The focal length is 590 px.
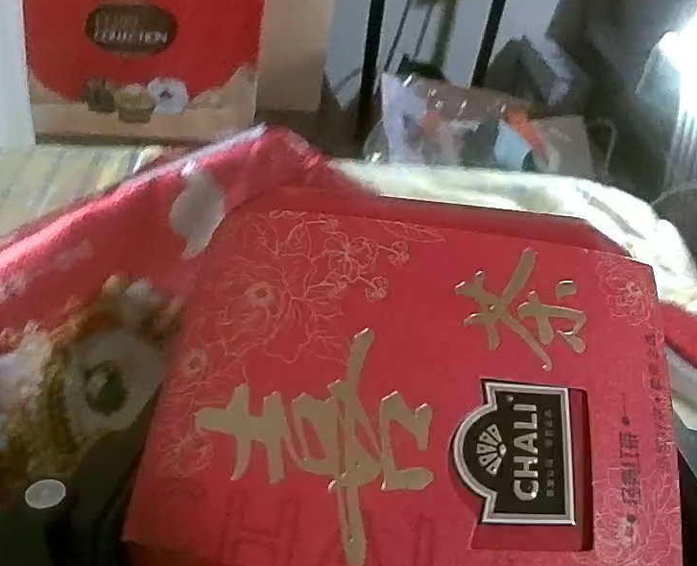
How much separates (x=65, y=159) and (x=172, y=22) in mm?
314

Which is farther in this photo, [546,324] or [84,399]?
[84,399]

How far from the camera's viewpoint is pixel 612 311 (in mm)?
86

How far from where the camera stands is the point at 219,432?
0.248 ft

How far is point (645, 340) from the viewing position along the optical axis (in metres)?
0.08

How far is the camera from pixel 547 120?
0.86 meters

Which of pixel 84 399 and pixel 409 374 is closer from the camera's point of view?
pixel 409 374

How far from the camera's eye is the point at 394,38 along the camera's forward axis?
3.728 ft

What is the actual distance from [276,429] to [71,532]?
34 mm

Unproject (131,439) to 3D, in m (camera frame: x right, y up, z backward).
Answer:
(-0.035, -0.025, -0.088)

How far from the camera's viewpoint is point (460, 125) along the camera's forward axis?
80.3 centimetres

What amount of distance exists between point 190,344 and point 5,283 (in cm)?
9.9

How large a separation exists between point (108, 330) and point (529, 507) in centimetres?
14.2

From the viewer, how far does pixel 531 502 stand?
0.227 feet

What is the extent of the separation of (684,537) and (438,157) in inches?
28.20

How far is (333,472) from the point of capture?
0.07 m

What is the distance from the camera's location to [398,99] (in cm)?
77.5

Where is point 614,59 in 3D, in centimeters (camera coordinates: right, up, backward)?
(44.9, 37.4, -87.9)

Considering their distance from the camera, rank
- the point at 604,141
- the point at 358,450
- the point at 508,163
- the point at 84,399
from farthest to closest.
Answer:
the point at 604,141 → the point at 508,163 → the point at 84,399 → the point at 358,450

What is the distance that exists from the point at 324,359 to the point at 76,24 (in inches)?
27.02

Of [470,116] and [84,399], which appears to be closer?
[84,399]

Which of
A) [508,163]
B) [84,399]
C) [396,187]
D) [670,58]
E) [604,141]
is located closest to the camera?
[84,399]

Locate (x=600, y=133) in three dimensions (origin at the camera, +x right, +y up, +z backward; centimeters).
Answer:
(39.2, 22.9, -84.3)
